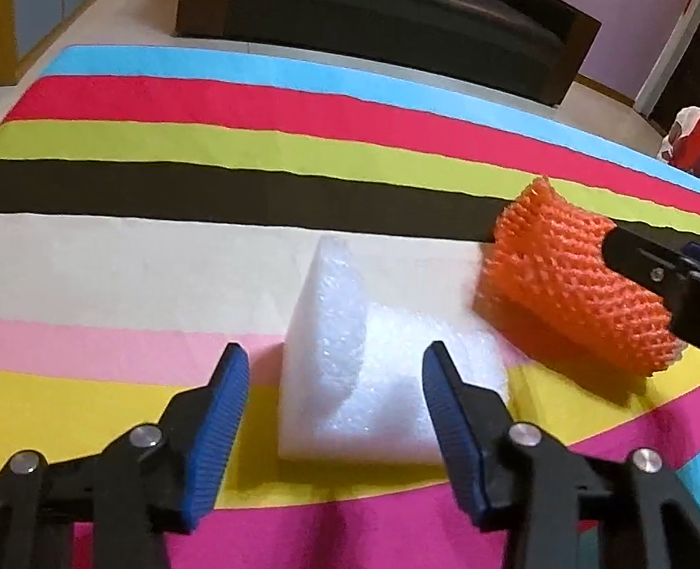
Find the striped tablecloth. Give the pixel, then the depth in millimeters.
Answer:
[130, 201], 190 millimeters

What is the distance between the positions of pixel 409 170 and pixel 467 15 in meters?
1.58

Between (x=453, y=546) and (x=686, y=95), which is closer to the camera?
(x=453, y=546)

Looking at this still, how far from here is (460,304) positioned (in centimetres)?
21.2

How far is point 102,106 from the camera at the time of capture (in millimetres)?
231

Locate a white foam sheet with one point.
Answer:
(367, 368)

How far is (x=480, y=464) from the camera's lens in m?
0.07

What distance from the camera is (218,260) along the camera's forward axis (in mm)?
185

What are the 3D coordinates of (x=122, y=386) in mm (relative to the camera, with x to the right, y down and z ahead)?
(-81, 38, 137)

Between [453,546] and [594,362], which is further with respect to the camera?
[594,362]

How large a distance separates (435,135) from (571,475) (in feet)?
0.98

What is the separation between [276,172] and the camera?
234mm

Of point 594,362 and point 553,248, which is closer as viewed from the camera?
point 553,248

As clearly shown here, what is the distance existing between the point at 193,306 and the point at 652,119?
3.99 m

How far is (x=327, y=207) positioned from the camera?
0.23m

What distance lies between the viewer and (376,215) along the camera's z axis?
0.24 meters

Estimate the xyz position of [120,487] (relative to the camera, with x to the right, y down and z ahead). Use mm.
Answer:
(-35, 33, 55)

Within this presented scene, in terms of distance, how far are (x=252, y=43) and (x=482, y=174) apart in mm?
1426

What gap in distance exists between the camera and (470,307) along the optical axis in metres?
0.21
